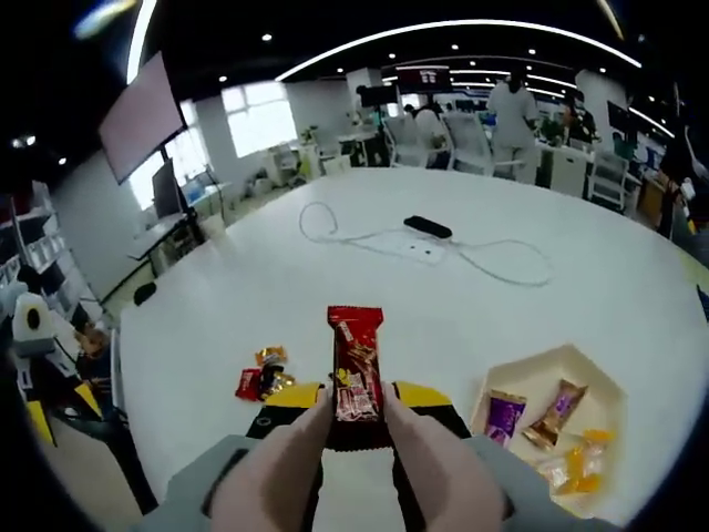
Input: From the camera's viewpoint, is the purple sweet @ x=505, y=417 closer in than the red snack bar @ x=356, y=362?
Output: nope
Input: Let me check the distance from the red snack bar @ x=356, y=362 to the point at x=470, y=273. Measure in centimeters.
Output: It comes to 29.7 cm.
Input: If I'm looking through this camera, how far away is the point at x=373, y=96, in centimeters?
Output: Estimated at 300.3 cm.
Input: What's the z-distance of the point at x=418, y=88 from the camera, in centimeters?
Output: Looks like 194.6 cm.
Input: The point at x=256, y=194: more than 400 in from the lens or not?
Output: nope
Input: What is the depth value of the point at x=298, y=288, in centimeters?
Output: Roughly 39.5 cm.
